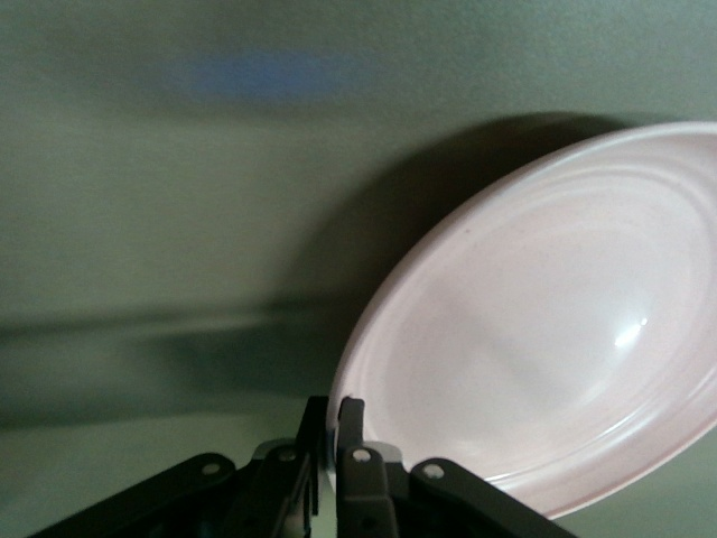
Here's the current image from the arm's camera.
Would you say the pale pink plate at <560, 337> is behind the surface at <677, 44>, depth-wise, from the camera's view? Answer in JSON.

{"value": true}

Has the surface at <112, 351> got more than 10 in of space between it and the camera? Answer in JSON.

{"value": false}

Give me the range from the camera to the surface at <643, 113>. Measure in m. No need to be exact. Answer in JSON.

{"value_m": 0.14}

